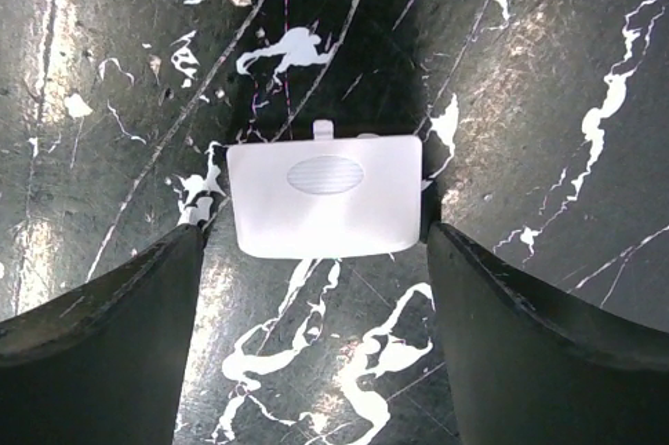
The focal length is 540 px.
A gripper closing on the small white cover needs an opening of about 4.8 cm.
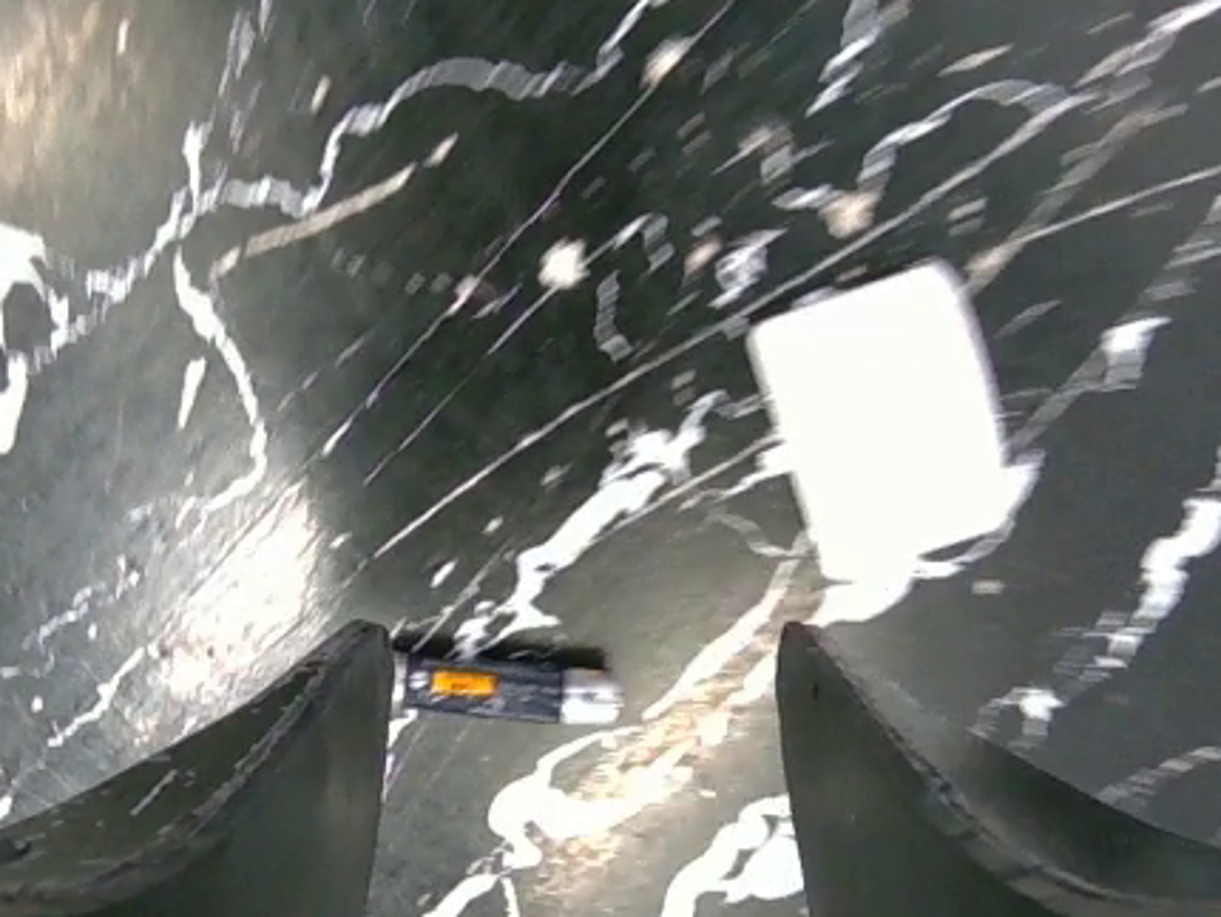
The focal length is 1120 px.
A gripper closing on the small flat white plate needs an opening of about 3.8 cm.
